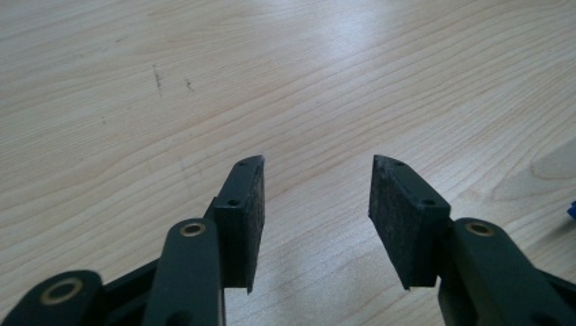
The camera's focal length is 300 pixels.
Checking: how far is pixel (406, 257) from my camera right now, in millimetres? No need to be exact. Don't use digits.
seventy-eight millimetres
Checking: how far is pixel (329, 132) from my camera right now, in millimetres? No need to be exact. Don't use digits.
one hundred seventy-eight millimetres
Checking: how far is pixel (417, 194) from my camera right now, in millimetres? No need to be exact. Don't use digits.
seventy-six millimetres
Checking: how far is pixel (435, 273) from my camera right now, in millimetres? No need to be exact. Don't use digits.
seventy-six millimetres
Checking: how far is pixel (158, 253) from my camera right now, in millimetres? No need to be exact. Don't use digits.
one hundred forty-six millimetres
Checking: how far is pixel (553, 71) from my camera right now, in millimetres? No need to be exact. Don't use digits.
one hundred eighty-nine millimetres
